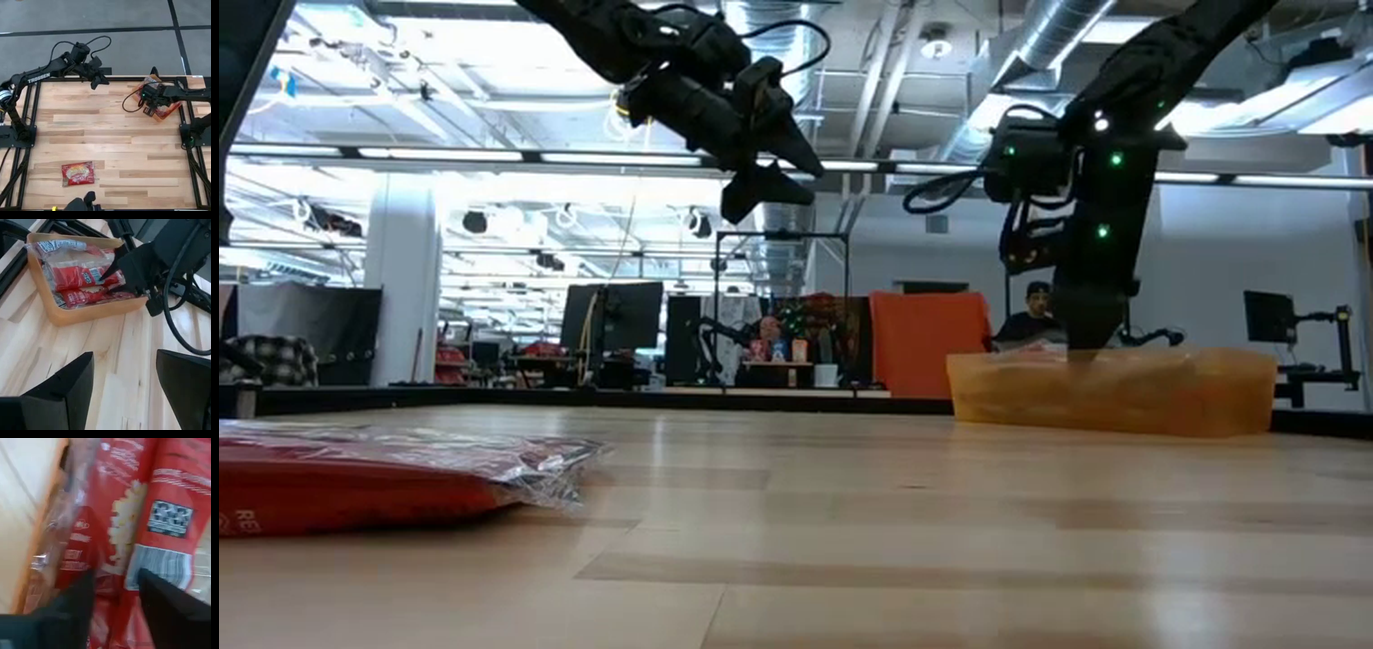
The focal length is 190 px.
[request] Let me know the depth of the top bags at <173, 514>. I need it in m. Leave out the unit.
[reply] 0.116
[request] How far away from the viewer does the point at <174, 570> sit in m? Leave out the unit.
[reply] 0.117
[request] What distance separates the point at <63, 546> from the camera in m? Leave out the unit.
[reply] 0.112
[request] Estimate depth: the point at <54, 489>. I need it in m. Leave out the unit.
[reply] 0.132
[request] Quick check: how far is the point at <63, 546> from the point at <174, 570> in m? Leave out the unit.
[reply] 0.069
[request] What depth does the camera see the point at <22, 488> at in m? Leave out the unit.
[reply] 0.129
